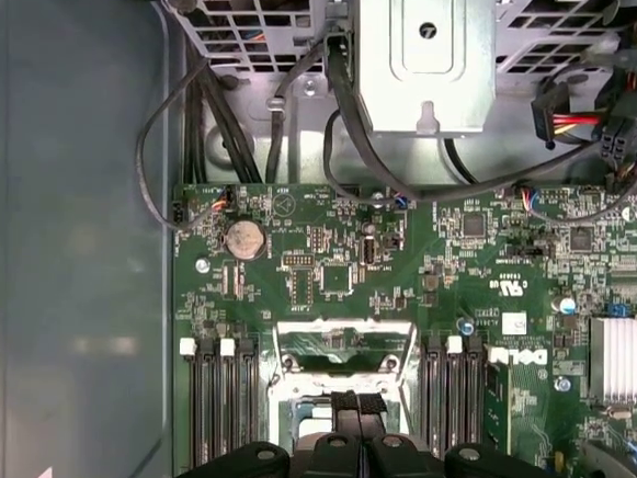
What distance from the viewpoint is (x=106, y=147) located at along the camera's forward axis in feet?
0.557

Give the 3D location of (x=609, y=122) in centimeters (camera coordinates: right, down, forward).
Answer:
(10.0, -4.0, 14.7)

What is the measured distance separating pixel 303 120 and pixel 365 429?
0.176 metres

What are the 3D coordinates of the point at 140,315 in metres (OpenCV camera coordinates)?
(-0.083, 0.036, 0.202)

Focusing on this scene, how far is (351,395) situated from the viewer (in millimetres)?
151

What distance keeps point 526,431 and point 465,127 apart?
0.580 feet

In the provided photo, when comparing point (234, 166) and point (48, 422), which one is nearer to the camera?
point (48, 422)

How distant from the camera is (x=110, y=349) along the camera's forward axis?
174mm

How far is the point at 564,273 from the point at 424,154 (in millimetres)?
100

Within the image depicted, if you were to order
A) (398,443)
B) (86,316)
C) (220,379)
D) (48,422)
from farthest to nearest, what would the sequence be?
(220,379)
(86,316)
(48,422)
(398,443)

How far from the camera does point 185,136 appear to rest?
0.814 feet

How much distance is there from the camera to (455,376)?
0.757 feet

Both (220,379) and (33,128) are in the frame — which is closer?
(33,128)

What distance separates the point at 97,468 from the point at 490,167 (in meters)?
0.237

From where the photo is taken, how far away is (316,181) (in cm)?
24.8

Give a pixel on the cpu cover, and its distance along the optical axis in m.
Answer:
[299, 331], 0.233 m

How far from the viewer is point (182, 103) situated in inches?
9.72

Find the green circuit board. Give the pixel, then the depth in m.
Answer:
(331, 241), 0.234 m

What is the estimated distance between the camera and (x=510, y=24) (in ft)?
0.596
